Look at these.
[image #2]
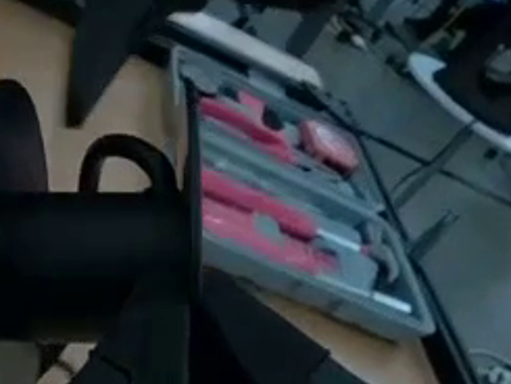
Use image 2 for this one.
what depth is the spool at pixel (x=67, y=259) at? About 112 millimeters
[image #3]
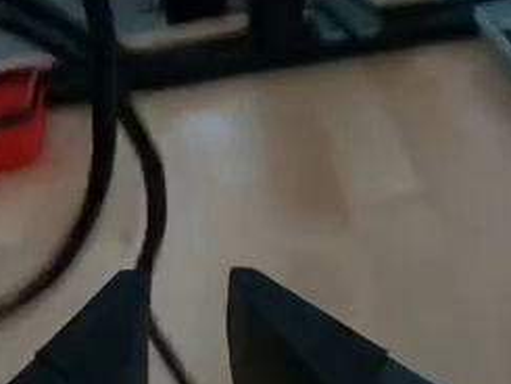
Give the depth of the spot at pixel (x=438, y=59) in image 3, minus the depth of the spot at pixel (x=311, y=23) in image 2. -2157 millimeters
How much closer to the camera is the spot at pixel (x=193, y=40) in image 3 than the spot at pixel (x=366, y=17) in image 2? 3602 millimeters
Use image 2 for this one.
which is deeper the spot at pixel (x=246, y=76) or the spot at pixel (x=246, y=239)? The spot at pixel (x=246, y=76)
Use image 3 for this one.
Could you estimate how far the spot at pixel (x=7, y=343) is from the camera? About 344 millimeters
